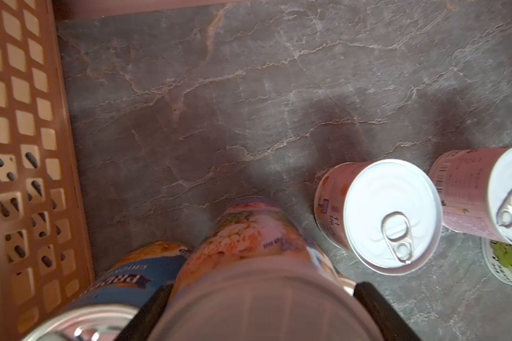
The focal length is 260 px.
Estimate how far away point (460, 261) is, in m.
0.255
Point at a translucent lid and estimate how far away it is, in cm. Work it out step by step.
Pixel: (265, 322)
Edges: (160, 320), (371, 320)
Apparent size = 371 - 160 = 211 px
Physical size ≈ 5.2 cm
Distance = focal length × physical size / apparent size = 260 × 5.2 / 211 = 6.4 cm
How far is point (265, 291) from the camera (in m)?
0.064
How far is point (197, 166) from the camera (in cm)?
22.9
